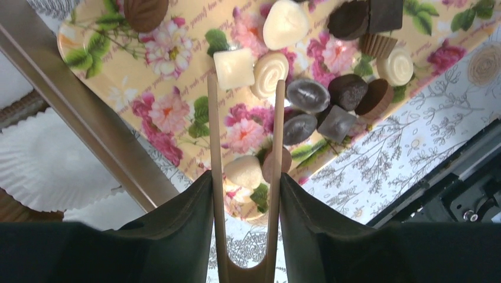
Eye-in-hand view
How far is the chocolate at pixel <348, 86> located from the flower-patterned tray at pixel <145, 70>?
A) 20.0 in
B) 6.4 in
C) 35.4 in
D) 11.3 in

B)

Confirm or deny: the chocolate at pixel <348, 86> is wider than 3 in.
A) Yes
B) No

B)

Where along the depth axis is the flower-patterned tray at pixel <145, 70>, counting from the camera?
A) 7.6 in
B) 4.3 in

A)

